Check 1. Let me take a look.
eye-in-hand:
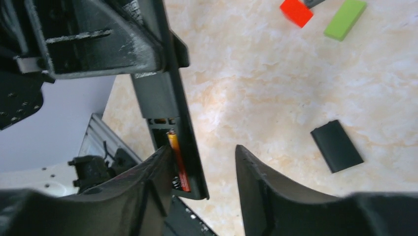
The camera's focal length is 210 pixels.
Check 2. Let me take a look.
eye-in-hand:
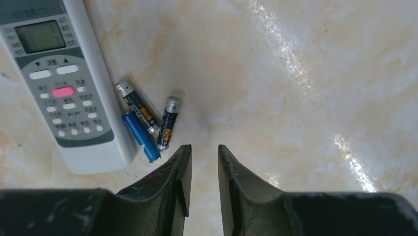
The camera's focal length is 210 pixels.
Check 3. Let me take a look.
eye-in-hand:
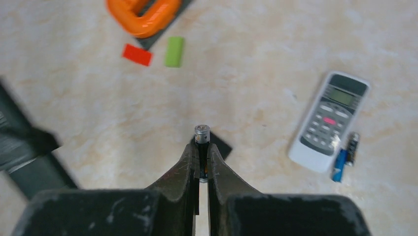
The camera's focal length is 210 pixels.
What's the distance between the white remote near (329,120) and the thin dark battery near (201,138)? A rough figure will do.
0.21 m.
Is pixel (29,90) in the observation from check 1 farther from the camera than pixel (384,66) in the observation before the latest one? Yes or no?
Yes.
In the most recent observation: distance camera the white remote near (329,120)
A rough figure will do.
0.27 m.
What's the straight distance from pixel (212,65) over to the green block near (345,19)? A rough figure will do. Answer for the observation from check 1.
0.23 m.
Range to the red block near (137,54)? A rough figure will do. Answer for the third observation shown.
0.37 m.
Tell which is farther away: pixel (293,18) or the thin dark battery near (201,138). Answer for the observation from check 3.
Pixel (293,18).
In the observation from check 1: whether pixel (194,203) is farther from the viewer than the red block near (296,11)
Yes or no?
Yes.
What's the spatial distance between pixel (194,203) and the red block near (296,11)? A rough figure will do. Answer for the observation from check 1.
0.38 m.
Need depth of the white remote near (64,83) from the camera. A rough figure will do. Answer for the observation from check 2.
0.14 m.
